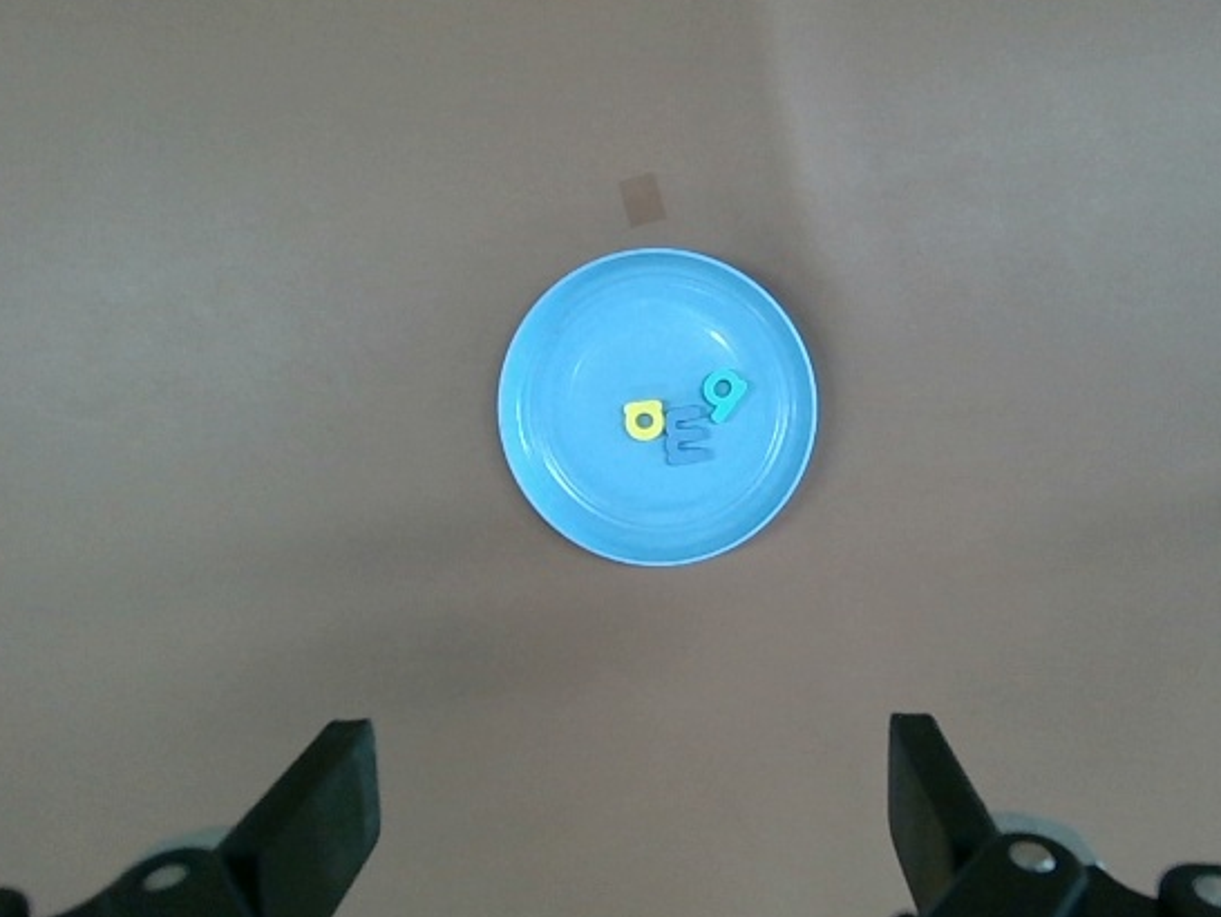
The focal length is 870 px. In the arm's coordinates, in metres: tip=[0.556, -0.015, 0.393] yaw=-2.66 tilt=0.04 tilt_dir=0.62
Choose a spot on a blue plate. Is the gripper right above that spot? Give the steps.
Blue plate: pixel (636, 327)
Spot straight below the gripper: (698, 445)
Error right in the image: about -0.038 m
Error up in the image: about 0.075 m
Image right, in the arm's axes = (cos(yaw), sin(yaw)) = (cos(-2.66), sin(-2.66)) = (-0.886, -0.463)
Image up, in the arm's axes = (-sin(yaw), cos(yaw)) = (0.463, -0.886)
Move = error right * image right + error up * image up = -0.038 * (-0.886, -0.463) + 0.075 * (0.463, -0.886) = (0.068, -0.049) m
Target = tip + move = (0.556, -0.015) + (0.068, -0.049) = (0.624, -0.064) m
Length of the move = sqrt(0.068^2 + (-0.049)^2) = 0.084 m
Lined up (within 0.02 m)? 0.084 >= 0.02, so no
